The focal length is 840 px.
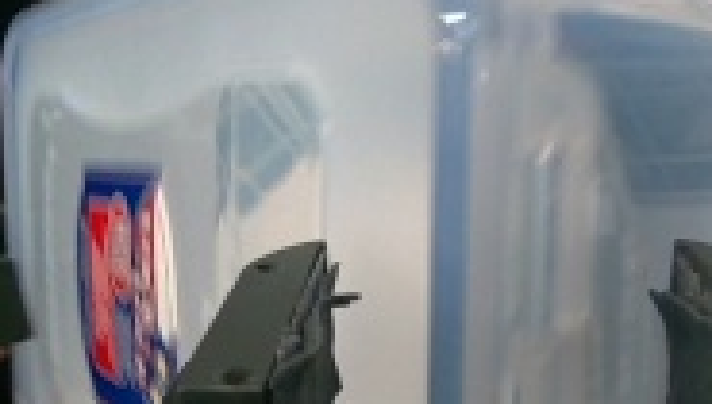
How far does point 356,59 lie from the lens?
0.102m

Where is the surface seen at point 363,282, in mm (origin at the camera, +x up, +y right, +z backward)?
(-11, 1, -110)

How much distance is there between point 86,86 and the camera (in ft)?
0.712

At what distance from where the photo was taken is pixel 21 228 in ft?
0.858

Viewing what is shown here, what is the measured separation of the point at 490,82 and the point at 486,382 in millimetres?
32

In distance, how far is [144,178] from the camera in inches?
7.76

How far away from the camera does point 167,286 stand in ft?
0.641

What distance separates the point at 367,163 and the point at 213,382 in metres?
0.040

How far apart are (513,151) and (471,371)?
0.024 m

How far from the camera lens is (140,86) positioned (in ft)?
0.630

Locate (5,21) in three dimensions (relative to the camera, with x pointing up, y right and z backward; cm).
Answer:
(24.1, -46.7, -118.7)

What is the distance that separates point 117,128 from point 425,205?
0.428ft

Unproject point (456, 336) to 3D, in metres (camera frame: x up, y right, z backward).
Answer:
(-0.014, 0.011, -0.088)

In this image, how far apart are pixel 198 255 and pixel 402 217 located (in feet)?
0.300

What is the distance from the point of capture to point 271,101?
13.5cm

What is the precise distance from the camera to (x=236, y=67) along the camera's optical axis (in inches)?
5.84

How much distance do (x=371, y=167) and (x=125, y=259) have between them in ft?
0.415

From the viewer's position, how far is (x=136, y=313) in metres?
0.212
